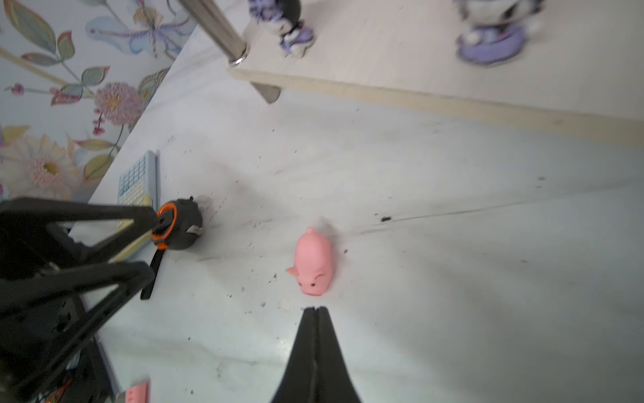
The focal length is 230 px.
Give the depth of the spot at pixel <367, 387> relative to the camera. Estimated at 15.3 cm.
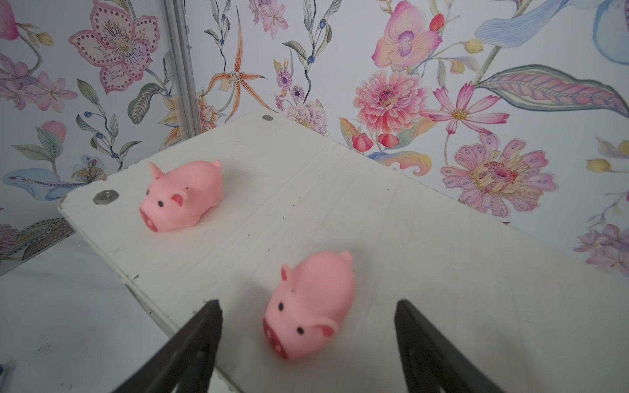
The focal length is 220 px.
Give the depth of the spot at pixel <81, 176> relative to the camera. Estimated at 49.4 cm.
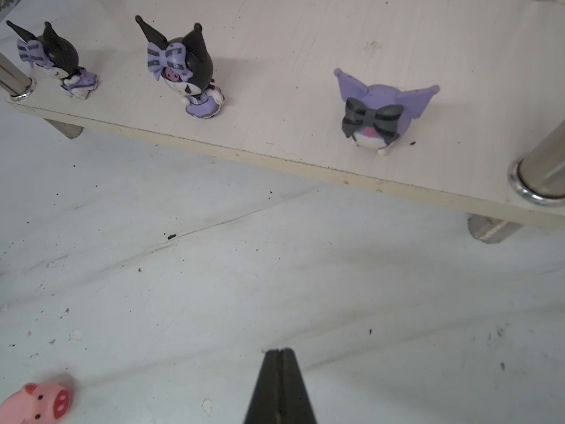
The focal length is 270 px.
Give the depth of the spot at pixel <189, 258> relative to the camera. Estimated at 24.5 cm.
